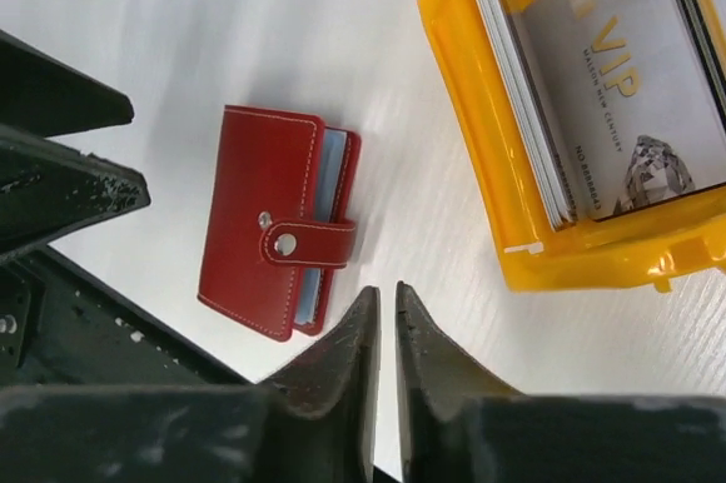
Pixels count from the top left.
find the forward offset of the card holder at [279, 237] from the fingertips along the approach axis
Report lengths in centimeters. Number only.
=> 5.0
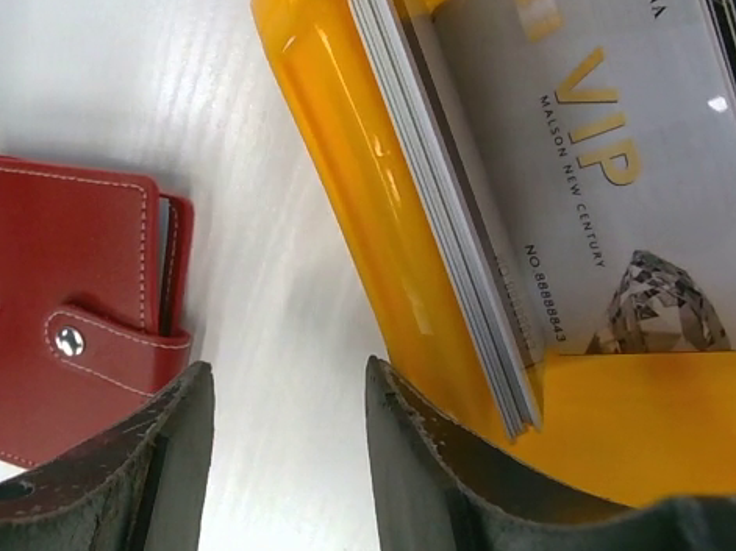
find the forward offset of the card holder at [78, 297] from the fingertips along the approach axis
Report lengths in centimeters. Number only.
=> 3.5
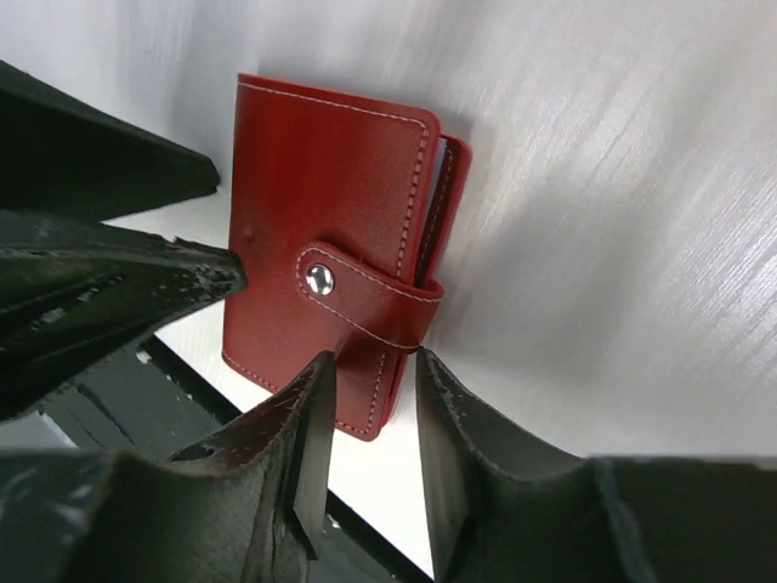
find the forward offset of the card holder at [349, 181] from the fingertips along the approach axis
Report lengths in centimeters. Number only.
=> 3.0
